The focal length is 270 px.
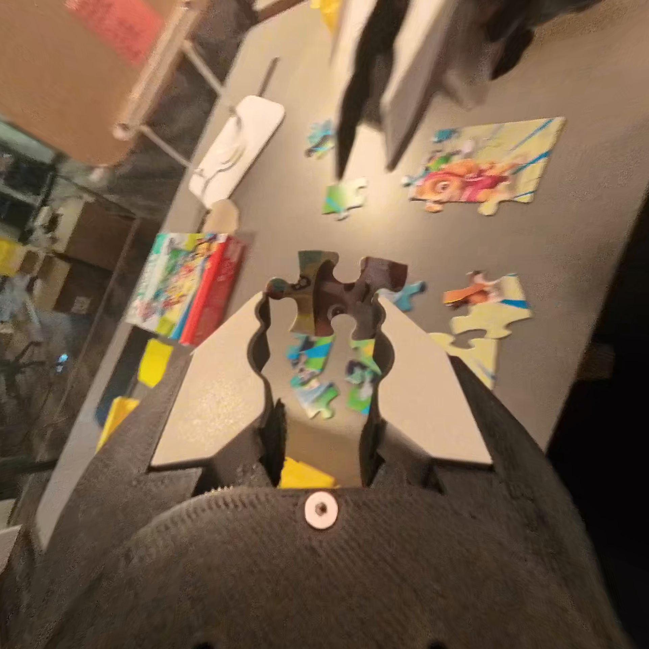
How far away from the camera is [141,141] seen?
2906 mm

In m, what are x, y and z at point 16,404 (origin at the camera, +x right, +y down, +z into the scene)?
(-3.411, 0.880, 3.011)

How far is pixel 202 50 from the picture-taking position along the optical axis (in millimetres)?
2428

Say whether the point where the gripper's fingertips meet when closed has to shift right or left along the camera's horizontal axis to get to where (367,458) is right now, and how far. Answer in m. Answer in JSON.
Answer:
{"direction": "right", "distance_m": 0.041}

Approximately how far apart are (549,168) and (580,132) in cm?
3.6

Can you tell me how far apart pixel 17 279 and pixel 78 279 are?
10.480 feet

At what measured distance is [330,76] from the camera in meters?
0.443

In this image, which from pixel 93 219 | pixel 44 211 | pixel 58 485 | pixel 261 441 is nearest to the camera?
pixel 261 441

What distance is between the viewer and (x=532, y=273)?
23.6 cm

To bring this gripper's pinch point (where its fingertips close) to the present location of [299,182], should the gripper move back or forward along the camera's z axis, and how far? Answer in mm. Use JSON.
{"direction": "forward", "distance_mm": 269}

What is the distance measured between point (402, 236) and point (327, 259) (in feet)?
0.663

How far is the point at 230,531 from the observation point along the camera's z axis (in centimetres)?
4.7

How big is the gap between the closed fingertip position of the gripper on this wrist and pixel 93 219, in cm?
295.8

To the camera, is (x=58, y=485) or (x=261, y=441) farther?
(x=58, y=485)

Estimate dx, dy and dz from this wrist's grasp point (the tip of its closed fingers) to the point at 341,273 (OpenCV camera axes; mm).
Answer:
(21, -48, 187)

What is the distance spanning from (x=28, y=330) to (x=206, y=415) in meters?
5.032

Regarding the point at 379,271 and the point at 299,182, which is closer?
the point at 379,271

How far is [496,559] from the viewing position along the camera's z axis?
0.044 m

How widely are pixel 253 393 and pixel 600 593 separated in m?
0.078

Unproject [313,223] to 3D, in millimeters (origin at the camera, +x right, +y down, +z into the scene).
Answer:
(-15, -142, 385)

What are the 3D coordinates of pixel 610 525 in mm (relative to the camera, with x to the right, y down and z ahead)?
(262, 183, 249)

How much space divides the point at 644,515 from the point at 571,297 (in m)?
0.209

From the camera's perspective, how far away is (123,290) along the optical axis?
2273 millimetres

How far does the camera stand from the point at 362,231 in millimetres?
339

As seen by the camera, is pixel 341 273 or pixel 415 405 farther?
pixel 341 273

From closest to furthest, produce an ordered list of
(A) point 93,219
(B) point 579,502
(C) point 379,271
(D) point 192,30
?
(C) point 379,271 → (B) point 579,502 → (D) point 192,30 → (A) point 93,219

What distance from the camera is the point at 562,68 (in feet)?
0.861
